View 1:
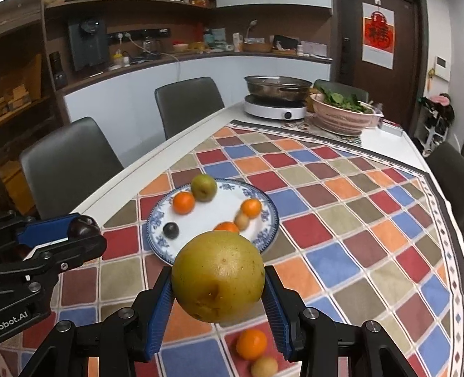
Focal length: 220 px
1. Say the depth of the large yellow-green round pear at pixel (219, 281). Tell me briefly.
It's roughly 3.3 inches from the lens.
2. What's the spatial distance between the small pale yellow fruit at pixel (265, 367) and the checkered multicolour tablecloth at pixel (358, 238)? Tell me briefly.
Best guess: 10.2 inches.
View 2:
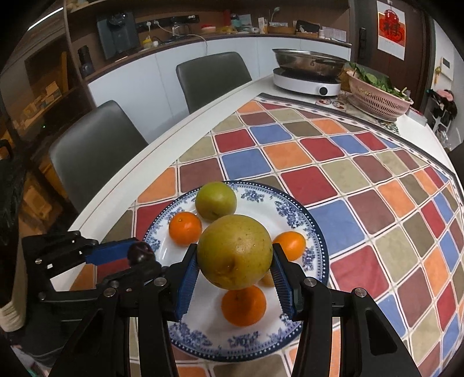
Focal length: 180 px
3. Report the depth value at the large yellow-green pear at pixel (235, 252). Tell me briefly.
The depth is 3.5 inches.
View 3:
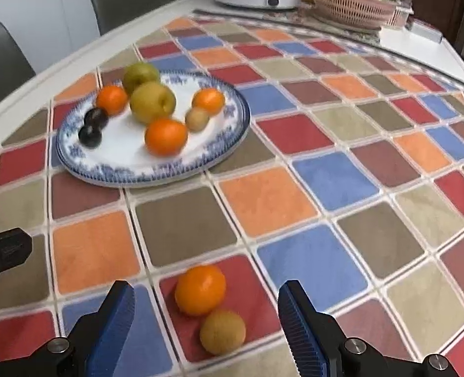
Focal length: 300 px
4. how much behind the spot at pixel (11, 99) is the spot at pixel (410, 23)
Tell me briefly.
Approximately 14.5 inches.
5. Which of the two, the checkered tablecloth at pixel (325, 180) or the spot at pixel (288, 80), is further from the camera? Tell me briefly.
The spot at pixel (288, 80) is farther.
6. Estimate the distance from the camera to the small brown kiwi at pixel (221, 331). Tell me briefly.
I'd estimate 6.3 inches.
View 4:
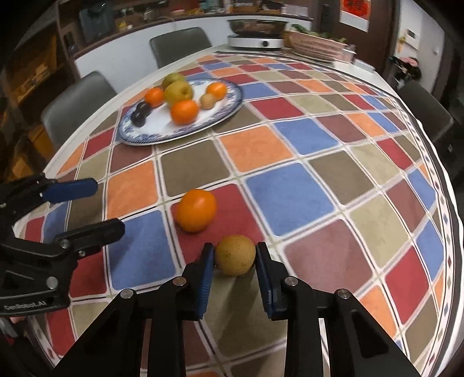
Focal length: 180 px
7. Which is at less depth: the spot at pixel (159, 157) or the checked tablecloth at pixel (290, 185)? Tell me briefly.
It's the checked tablecloth at pixel (290, 185).
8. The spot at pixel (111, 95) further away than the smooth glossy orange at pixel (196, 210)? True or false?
true
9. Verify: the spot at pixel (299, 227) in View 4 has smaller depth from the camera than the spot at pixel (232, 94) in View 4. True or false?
true
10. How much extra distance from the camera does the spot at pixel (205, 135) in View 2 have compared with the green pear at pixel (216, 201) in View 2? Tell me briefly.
The gap is 6.6 inches.
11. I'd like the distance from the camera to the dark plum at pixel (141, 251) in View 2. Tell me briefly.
5.4 inches, roughly.
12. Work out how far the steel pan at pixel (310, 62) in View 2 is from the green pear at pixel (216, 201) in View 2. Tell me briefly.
Close to 19.5 inches.
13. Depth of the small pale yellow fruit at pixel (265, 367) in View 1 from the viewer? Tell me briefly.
6.3 inches or so.
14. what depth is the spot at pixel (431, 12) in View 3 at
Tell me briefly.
I'd say 62.4 inches.
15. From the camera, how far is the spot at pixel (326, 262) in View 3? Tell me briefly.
That's 8.6 inches.
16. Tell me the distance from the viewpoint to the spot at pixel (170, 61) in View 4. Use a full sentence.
The spot at pixel (170, 61) in View 4 sits about 24.3 inches away.
